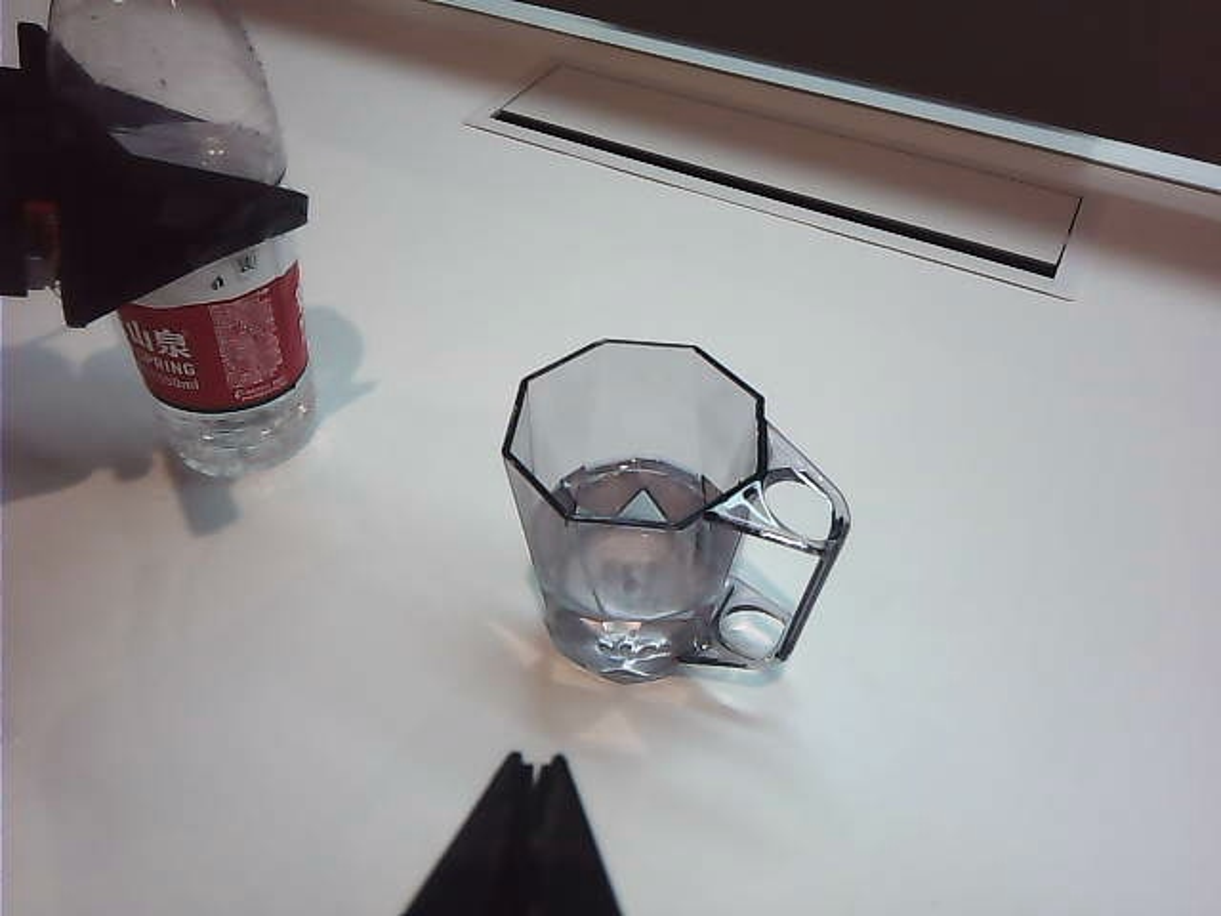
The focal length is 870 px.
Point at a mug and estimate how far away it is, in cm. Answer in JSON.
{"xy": [645, 457], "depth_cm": 31.2}
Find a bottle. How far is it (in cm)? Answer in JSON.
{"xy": [166, 71], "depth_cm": 25.8}
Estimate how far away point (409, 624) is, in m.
0.327
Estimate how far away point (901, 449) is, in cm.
39.1
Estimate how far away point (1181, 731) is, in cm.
30.2
